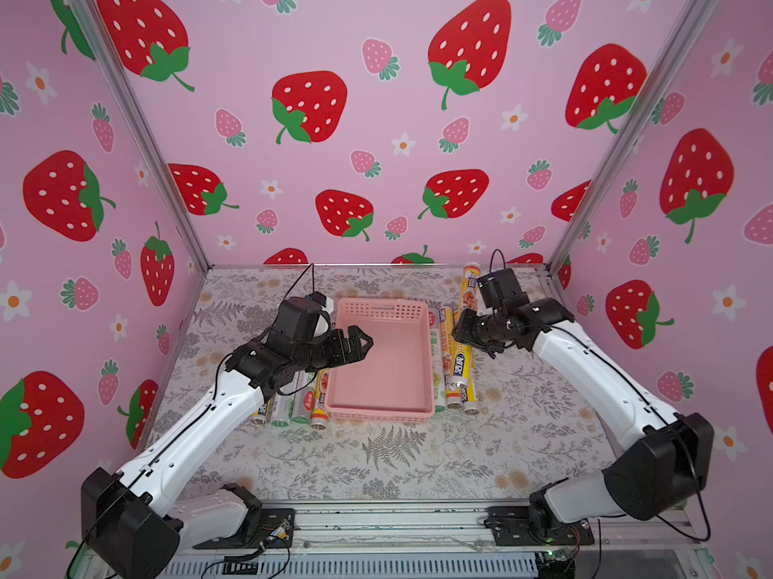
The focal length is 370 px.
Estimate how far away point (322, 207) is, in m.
1.104
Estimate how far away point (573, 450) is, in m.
0.855
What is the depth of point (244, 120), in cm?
90.9
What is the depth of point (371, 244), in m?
1.195
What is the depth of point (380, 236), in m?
1.190
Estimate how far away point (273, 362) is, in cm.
53.2
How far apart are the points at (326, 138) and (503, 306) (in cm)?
62.6
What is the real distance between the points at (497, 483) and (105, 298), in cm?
94.3
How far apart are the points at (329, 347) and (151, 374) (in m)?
0.630
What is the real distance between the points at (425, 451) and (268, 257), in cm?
79.1
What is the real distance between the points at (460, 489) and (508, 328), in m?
0.429
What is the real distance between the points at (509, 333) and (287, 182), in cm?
74.8
